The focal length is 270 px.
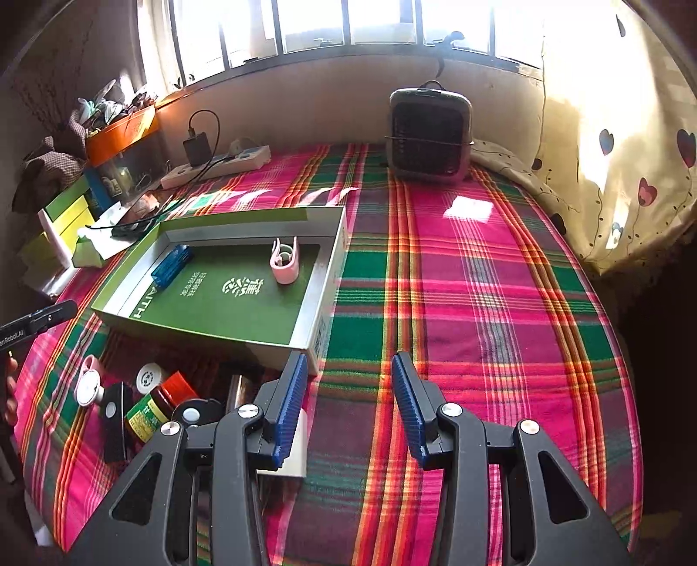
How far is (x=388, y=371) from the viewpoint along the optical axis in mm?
166

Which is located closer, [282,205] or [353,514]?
[353,514]

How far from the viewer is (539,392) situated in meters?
0.138

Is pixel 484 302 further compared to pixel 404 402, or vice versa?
pixel 484 302

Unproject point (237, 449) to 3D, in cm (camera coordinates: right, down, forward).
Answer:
(-2.9, 4.2, 5.9)

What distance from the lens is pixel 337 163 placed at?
419 mm

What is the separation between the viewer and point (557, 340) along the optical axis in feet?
0.529

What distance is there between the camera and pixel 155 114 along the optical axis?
0.456 meters

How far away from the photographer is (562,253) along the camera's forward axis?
0.750 feet

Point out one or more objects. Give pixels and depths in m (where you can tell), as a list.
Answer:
- red cap (178, 389): 0.137 m
- heater (429, 133): 0.291 m
- white round cap (150, 379): 0.149 m
- black block (113, 418)

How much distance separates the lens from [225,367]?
0.569 feet

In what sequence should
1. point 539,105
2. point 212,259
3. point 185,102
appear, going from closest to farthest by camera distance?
1. point 212,259
2. point 539,105
3. point 185,102

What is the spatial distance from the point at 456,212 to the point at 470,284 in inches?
4.71

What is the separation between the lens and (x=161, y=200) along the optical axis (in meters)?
0.392

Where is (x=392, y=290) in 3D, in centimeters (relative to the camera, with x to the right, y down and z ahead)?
(3.7, -0.2, 21.2)

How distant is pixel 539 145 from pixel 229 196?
22.05 inches

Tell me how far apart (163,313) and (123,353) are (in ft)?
0.197

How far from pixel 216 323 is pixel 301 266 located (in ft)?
0.295
